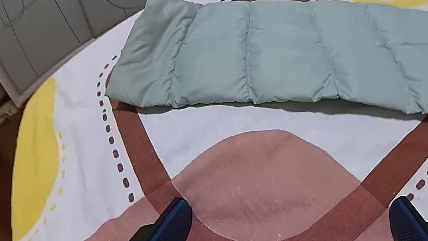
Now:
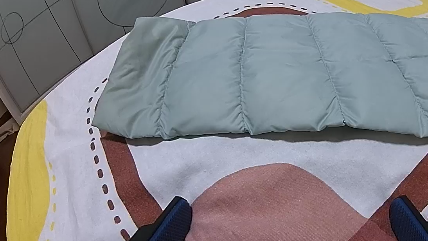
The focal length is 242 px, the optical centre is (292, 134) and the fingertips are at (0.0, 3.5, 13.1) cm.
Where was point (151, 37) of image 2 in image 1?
[163, 16]
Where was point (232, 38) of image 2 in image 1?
[238, 20]
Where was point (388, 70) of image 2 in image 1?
[380, 54]
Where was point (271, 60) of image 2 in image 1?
[275, 41]
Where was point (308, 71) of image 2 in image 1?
[307, 51]
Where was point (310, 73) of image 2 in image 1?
[309, 52]
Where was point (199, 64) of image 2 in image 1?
[208, 42]
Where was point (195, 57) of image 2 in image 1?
[204, 35]
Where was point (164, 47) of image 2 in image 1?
[175, 25]
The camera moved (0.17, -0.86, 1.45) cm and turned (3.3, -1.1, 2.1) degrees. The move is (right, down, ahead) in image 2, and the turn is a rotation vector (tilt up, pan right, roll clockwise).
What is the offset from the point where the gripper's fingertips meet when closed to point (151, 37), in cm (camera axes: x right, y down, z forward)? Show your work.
In image 1: (163, 16)
Lens distortion: too large to triangulate
Estimated depth: about 15.4 cm
Right of the camera: about -10.9 cm
Down from the camera: about -7.5 cm
From the fingertips = (right, down, depth) - fingertips = (-10.9, -7.5, 15.4) - (0.0, 3.5, 13.1) = (-10.9, -11.0, 2.3) cm
Between the fingers? no
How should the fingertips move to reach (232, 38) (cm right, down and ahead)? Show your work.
In image 1: (238, 20)
Lens distortion: too large to triangulate
Estimated depth: about 16.8 cm
Right of the camera: about -4.5 cm
Down from the camera: about -7.2 cm
From the fingertips = (right, down, depth) - fingertips = (-4.5, -7.2, 16.8) - (0.0, 3.5, 13.1) = (-4.5, -10.7, 3.7) cm
Between the fingers? no
